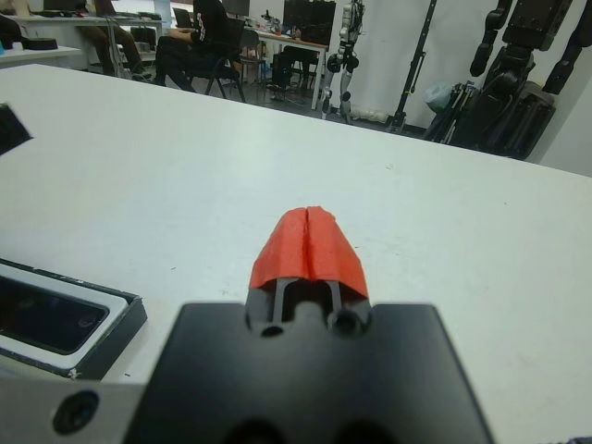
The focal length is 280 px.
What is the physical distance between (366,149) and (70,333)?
17.78 inches

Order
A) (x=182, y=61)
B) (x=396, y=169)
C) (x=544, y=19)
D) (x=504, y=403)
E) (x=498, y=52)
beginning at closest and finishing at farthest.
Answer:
(x=504, y=403), (x=396, y=169), (x=544, y=19), (x=498, y=52), (x=182, y=61)

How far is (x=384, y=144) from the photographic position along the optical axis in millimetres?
510

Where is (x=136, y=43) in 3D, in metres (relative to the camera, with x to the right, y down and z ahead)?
(-2.018, -2.344, 3.259)

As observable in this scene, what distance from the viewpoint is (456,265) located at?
0.253 m

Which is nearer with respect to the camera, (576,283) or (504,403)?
(504,403)

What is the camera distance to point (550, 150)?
2.239 meters

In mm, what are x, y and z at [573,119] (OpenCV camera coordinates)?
(2073, -924, 2071)

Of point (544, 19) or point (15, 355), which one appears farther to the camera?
point (544, 19)

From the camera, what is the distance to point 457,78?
277.5cm

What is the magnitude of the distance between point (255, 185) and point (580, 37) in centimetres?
186.3

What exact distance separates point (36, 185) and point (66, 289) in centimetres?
18.5

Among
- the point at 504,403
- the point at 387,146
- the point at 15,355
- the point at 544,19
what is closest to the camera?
the point at 15,355

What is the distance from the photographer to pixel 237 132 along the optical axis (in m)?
0.454

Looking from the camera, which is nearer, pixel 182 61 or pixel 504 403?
pixel 504 403

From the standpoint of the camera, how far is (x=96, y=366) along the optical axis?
13.4cm

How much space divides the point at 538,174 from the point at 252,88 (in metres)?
3.824

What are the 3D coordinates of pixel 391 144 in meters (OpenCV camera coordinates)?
(0.163, -0.177, 0.516)

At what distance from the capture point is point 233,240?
237mm

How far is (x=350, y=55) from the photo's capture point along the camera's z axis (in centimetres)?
257.4

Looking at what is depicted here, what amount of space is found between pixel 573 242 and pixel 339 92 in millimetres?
2951

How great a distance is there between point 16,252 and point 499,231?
1.467 feet

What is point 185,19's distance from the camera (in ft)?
11.063
